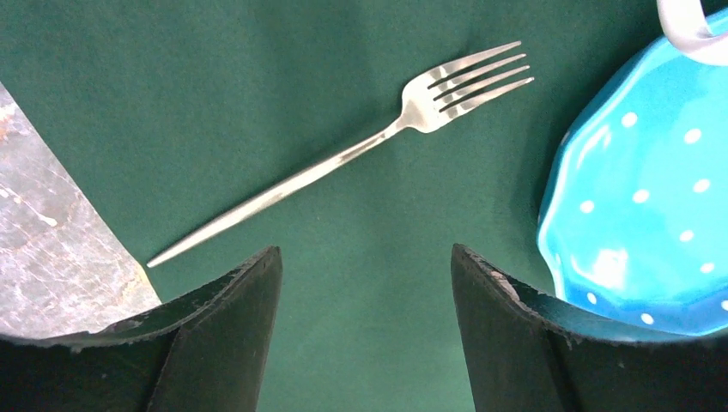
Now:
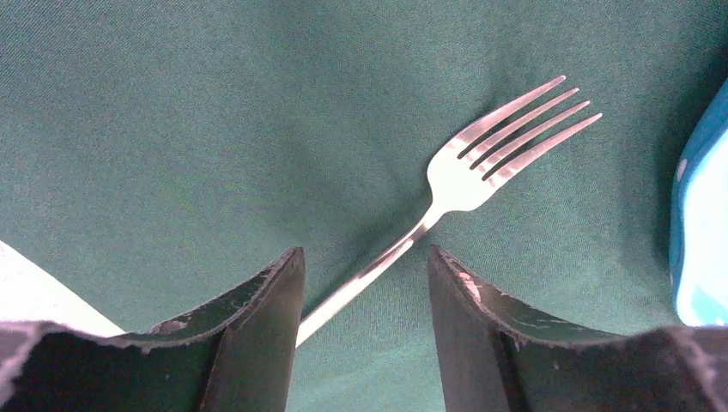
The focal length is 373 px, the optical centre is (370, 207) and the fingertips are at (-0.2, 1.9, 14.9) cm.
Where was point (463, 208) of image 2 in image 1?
[418, 128]
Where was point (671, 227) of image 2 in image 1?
[546, 187]
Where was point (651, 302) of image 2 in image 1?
[519, 241]
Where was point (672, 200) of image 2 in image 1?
[552, 164]
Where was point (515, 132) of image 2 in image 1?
[473, 79]
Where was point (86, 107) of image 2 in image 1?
out of view
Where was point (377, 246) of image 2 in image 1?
[349, 140]
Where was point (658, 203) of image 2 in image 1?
[542, 164]
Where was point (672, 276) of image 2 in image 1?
[537, 225]
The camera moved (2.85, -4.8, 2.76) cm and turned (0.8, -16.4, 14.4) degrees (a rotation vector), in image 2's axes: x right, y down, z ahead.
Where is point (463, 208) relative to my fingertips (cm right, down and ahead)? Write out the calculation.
Match in image 1: (418, 128)
Lens distortion: small
With the camera's turn undone = (418, 128) rotated by (-0.8, 16.4, -14.4) degrees = (509, 104)
Disparity in y = 104 - 208 = -104 px
Pixels from centre = 104 - 207 = -103 px
Depth = (focal length · move down - pixels from centre · move ahead) / disparity = (373 · (-4.8) - (-103) · 2.76) / (-104) = (-1790.4 - (-284.28)) / (-104) = -1506.12 / (-104) = 14.5 cm
Right of the camera = (x - centre x) · depth / focal length = (463 - 370) · 14.5 / 373 = 3.6 cm
Down from the camera = (y - centre y) · depth / focal length = (208 - 207) · 14.5 / 373 = 0.0 cm
From the fingertips = (right, down, depth) - fingertips = (3.6, 0.0, 14.5) - (-0.2, 1.9, 14.9) = (3.8, -1.9, -0.4) cm
Is that point where the fingertips would close? maybe
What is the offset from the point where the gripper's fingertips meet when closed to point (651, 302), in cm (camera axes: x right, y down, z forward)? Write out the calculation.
Match in image 1: (519, 241)
Lens distortion: small
With the camera's turn undone = (519, 241) rotated by (-0.8, 16.4, -14.4) degrees = (668, 193)
Disparity in y = 193 - 302 = -109 px
Pixels from centre = 193 - 207 = -14 px
Depth = (focal length · move down - pixels from centre · move ahead) / disparity = (373 · (-4.8) - (-14) · 2.76) / (-109) = (-1790.4 - (-38.64)) / (-109) = -1751.76 / (-109) = 16.1 cm
Right of the camera ≈ 12.3 cm
Down from the camera ≈ 4.2 cm
From the fingertips = (right, down, depth) - fingertips = (12.3, 4.2, 16.1) - (-0.2, 1.9, 14.9) = (12.5, 2.3, 1.2) cm
Is that point where the fingertips would close? no
